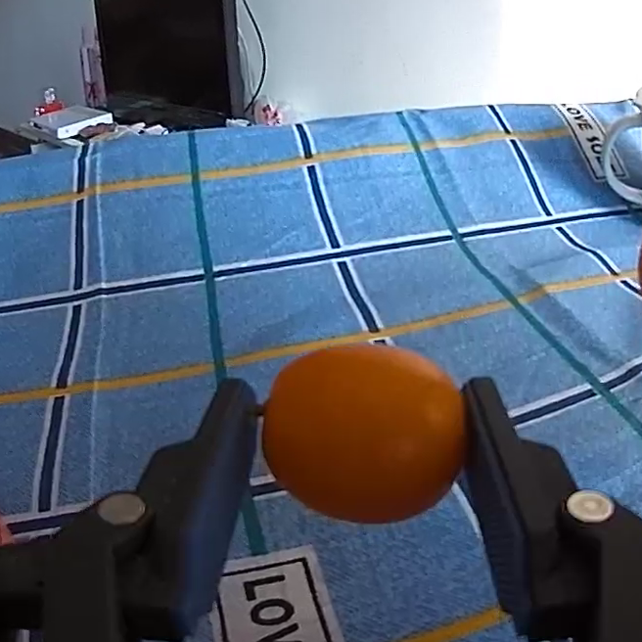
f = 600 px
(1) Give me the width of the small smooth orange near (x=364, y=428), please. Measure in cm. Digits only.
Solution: 3.7
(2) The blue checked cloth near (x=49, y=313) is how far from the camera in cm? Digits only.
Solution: 30.5
